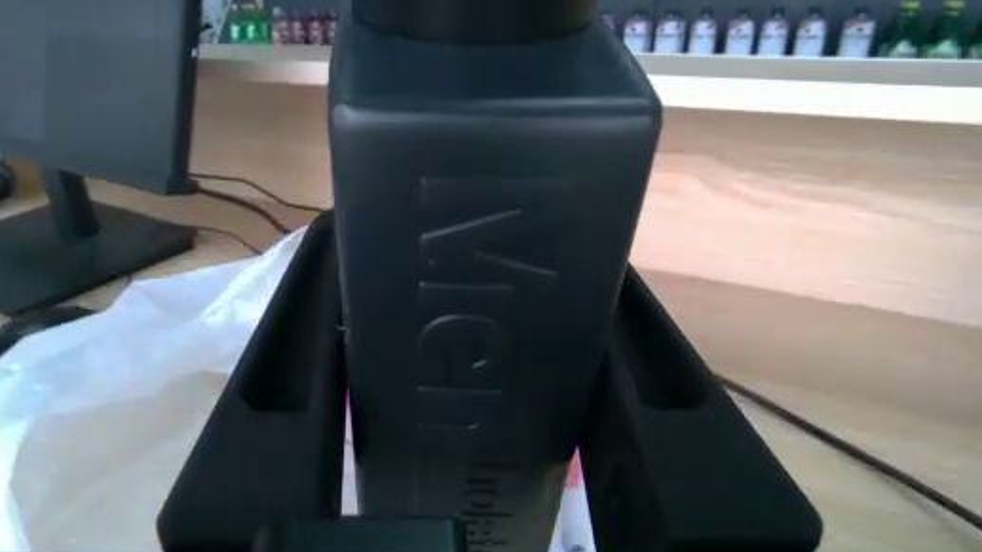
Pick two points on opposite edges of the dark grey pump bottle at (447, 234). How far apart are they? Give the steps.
True span ≈ 3.4 cm
Opposite edges: (339, 234), (633, 234)
Span in the image = 633 − 339 = 294 px
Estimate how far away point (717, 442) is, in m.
0.075
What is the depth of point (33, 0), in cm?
46.4
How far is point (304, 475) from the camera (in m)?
0.071
